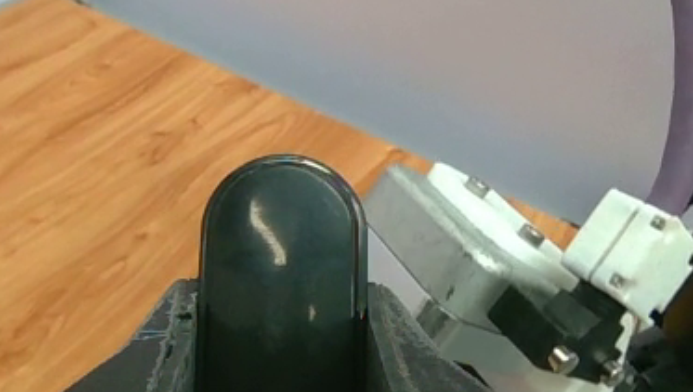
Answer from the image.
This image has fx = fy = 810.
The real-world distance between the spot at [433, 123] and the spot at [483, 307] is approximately 69.6 centimeters.
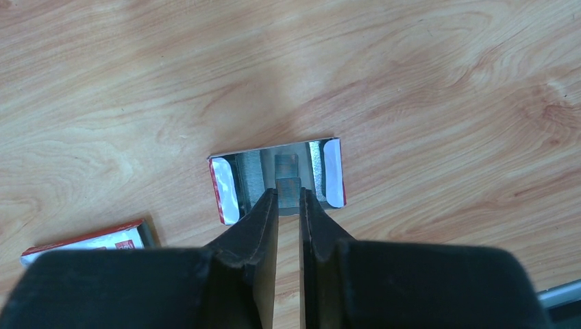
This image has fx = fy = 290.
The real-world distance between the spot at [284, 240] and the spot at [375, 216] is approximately 5.5 centimeters.
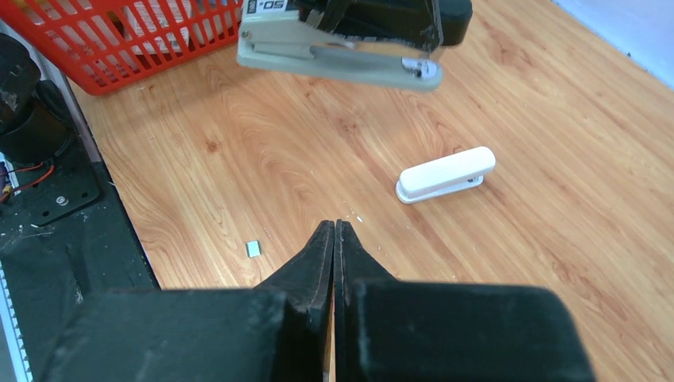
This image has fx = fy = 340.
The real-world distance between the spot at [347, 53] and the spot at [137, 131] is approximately 31.1 centimeters.
